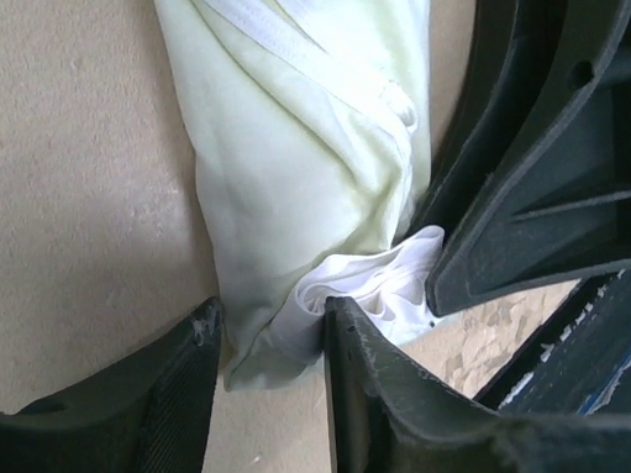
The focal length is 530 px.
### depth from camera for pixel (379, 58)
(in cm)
15.7 cm

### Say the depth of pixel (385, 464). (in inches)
2.7 in

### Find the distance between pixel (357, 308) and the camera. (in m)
0.143 m

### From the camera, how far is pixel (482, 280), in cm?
16.4 cm

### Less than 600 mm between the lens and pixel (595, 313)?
yes

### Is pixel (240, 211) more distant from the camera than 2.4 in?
yes

